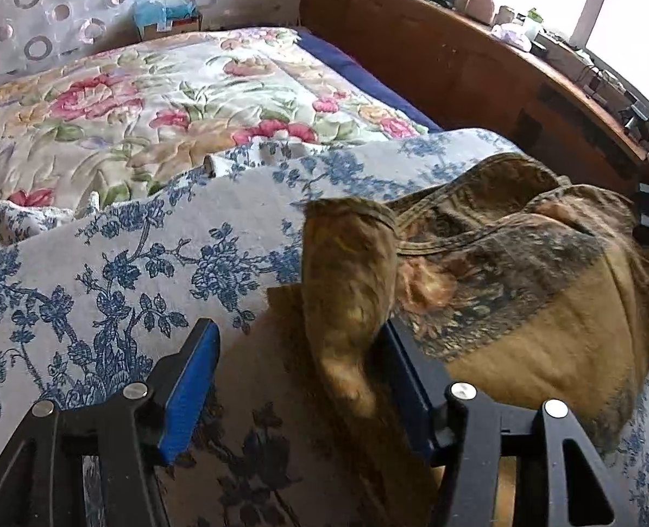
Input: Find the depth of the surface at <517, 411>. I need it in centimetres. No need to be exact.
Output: It's 7 cm away.
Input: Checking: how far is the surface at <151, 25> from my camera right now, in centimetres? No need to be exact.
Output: Somewhere near 110 cm.
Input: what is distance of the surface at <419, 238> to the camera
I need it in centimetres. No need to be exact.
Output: I'd say 18 cm.
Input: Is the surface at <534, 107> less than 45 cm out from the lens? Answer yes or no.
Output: No.
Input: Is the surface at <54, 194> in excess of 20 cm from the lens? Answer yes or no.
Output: Yes.
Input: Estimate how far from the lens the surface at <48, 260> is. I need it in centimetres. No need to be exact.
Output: 13 cm.
